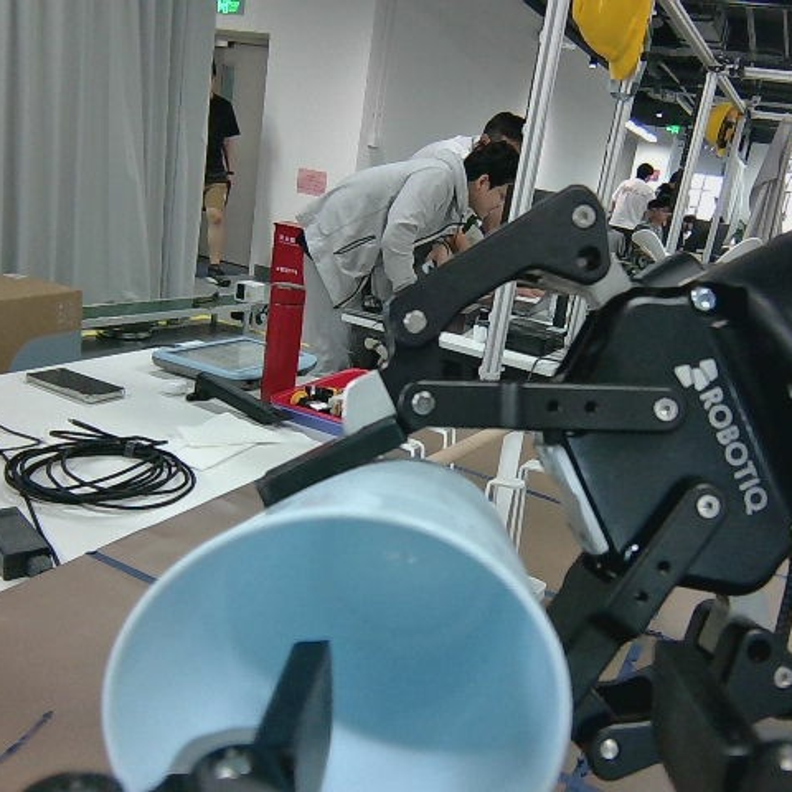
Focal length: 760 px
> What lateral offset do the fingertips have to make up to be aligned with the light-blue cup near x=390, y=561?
Left by 27 millimeters.
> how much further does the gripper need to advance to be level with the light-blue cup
45 millimeters.
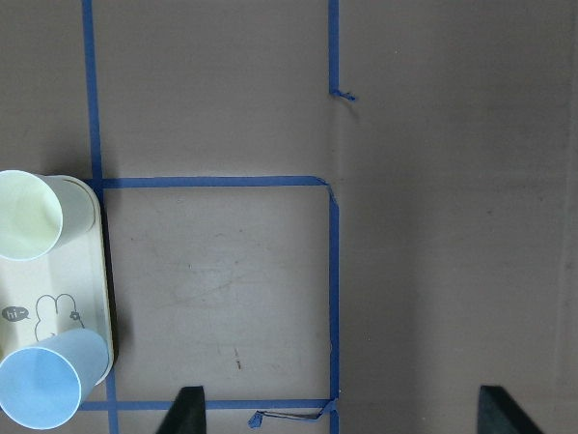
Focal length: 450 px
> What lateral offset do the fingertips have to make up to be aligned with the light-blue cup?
Left by 280 millimeters.
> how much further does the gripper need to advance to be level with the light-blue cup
286 millimeters.
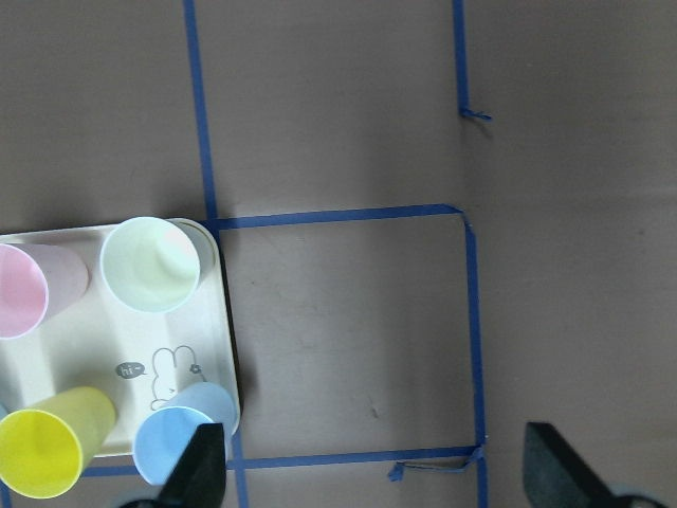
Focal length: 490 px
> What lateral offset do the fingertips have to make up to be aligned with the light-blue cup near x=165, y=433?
Left by 171 millimeters.
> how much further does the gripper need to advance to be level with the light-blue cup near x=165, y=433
268 millimeters.
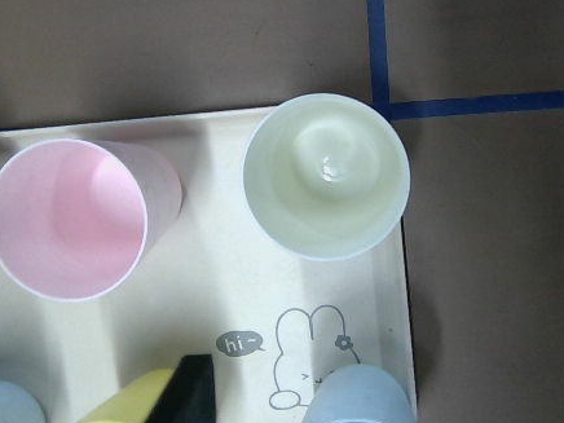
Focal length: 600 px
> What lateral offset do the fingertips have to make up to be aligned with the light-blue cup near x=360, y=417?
Left by 11 millimeters.
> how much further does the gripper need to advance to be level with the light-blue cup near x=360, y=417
109 millimeters.
